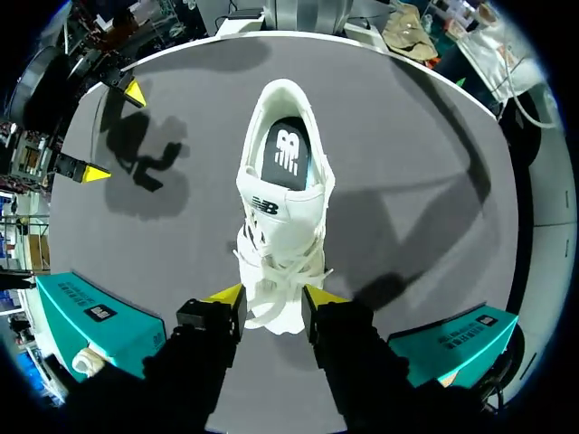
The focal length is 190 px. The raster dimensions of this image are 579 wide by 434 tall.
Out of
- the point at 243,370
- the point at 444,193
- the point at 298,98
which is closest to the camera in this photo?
the point at 298,98

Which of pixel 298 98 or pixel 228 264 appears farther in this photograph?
pixel 228 264

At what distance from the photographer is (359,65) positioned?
0.286 meters

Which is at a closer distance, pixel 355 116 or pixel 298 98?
pixel 298 98

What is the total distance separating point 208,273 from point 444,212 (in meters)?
0.421

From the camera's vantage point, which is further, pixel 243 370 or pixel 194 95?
pixel 194 95

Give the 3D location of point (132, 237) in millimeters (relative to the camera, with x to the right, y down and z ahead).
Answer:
(-267, 37, 262)

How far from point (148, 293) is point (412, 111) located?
23.78 inches

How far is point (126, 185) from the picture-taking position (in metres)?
0.269

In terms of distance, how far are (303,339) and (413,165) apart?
13.40 inches

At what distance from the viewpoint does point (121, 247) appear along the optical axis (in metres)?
0.260

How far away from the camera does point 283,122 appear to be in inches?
8.72

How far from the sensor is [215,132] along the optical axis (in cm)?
27.4

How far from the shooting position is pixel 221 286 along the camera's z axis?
10.10 inches

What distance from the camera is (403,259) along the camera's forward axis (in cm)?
25.8

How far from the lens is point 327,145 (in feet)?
0.889

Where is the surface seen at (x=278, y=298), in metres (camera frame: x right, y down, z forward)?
(-0.005, 0.084, 0.183)

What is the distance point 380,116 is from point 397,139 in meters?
0.052

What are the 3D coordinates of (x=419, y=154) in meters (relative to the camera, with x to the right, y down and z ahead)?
(0.248, -0.114, 0.271)

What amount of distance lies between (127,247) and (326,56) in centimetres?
54.1

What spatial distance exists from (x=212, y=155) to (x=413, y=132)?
36.2 centimetres

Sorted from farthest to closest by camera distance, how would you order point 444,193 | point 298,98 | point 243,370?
1. point 444,193
2. point 243,370
3. point 298,98

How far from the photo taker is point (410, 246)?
0.259m
